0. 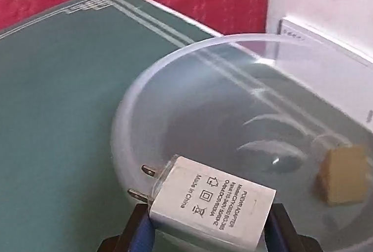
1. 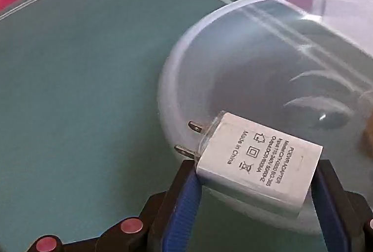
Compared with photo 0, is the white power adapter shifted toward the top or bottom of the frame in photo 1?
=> Top.
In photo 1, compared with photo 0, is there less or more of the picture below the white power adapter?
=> More.
